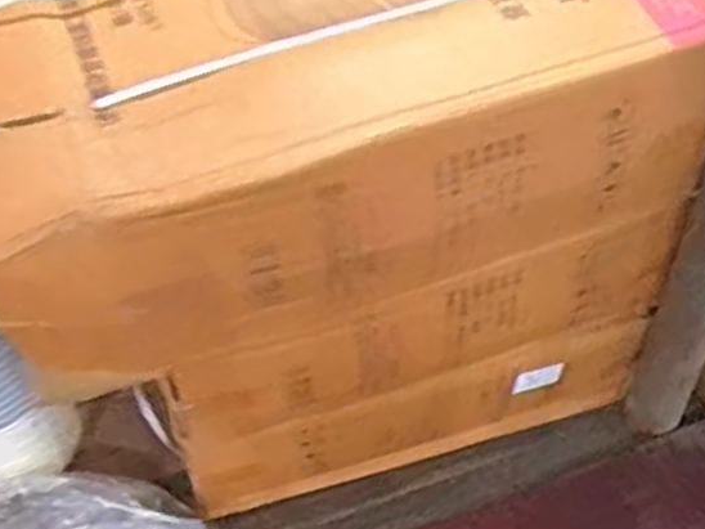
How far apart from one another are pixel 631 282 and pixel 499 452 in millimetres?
418

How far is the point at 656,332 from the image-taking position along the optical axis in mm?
1513

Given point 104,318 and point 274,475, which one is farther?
point 274,475

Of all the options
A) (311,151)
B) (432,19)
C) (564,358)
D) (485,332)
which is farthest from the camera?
(564,358)

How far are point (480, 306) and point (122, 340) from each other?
49.5 cm

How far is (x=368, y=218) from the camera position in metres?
1.029

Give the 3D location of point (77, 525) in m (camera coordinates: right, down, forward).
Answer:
(-0.447, 0.430, 1.540)

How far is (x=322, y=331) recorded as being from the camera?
1208 millimetres

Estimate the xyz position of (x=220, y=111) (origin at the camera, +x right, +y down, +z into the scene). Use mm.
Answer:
(-140, -163, 1032)

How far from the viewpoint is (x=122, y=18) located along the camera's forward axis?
3.818 feet

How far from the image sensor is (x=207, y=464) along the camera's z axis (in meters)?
1.471

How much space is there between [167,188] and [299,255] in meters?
0.165

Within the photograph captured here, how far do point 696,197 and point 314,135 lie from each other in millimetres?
617

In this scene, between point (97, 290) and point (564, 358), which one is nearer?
point (97, 290)

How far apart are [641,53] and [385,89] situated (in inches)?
11.63

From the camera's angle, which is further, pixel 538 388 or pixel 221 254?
pixel 538 388

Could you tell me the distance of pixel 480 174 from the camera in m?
1.059

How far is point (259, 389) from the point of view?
1.289 m

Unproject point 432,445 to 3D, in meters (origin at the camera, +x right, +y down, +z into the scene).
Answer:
(0.143, 0.322, 1.612)

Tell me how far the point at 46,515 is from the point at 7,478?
109mm

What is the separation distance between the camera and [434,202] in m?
1.053

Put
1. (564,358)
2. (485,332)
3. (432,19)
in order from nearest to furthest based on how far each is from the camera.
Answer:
1. (432,19)
2. (485,332)
3. (564,358)

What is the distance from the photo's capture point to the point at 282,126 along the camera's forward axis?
1.000m
